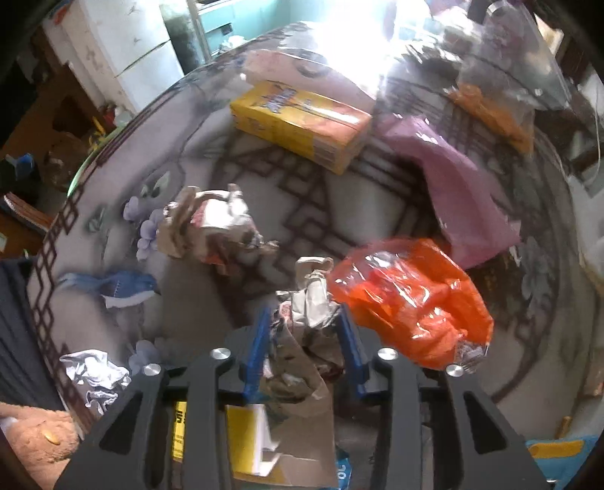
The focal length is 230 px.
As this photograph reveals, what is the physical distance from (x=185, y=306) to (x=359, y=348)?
141mm

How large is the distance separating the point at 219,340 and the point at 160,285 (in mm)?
71

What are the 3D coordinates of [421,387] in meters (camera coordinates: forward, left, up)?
(0.061, -0.040, -0.045)

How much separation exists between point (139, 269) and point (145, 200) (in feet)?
0.251

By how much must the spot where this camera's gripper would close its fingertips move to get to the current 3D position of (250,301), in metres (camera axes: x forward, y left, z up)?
(0.034, 0.039, 0.002)

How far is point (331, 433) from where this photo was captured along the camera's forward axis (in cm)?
12.7

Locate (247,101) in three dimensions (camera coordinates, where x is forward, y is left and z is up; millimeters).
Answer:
(188, 55, 150)

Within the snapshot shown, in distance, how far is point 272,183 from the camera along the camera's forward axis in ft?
0.643

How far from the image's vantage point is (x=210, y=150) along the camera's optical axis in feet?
0.705

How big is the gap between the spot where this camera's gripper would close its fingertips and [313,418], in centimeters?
7.7

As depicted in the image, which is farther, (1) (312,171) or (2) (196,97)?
(2) (196,97)

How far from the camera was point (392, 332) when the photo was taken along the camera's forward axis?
4.32 inches

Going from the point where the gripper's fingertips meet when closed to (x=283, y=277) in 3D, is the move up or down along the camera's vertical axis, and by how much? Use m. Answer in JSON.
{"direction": "up", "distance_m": 0.020}

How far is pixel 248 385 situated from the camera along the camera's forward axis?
6.7cm

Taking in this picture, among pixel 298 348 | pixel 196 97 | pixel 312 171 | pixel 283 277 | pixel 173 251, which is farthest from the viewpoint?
pixel 196 97

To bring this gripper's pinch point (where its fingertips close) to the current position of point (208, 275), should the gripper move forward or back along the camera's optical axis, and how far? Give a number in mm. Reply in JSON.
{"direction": "forward", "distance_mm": 41}

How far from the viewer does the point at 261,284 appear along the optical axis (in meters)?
0.167

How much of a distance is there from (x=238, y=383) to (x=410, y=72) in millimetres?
458

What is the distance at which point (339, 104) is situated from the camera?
7.11 inches

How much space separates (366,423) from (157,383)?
0.144m

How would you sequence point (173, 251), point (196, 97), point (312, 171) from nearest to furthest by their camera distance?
1. point (173, 251)
2. point (312, 171)
3. point (196, 97)

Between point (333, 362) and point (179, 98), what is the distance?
1.304 feet

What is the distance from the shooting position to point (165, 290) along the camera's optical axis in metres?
0.168

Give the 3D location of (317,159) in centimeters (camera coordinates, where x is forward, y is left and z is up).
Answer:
(19.1, -1.3, 8.3)

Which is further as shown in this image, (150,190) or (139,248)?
(150,190)

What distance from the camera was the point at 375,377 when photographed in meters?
0.068

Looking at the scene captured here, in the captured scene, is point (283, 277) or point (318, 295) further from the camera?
point (283, 277)
